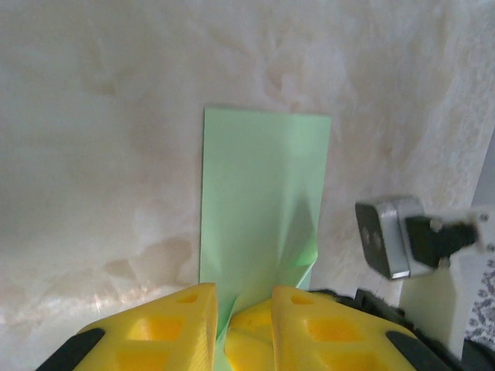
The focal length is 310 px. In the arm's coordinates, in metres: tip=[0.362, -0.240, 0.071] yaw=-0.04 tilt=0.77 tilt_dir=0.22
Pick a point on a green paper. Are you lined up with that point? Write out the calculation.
Green paper: at (265, 158)
Spot straight below the gripper: (157, 241)
Error right in the picture ≈ 0.065 m
Error up in the picture ≈ 0.029 m
Picture right, in the arm's axes = (cos(yaw), sin(yaw)) = (cos(-0.04), sin(-0.04)) = (0.999, -0.040)
Picture up, in the arm's axes = (-sin(yaw), cos(yaw)) = (0.040, 0.999)
Move = error right × picture right + error up × picture up = 0.065 × (0.999, -0.040) + 0.029 × (0.040, 0.999) = (0.066, 0.026) m
Target = tip + move = (0.362, -0.240) + (0.066, 0.026) = (0.428, -0.214) m
Length of the move = √(0.066² + 0.026²) = 0.071 m
Lined up (within 0.02 m)? 0.071 ≥ 0.02, so no
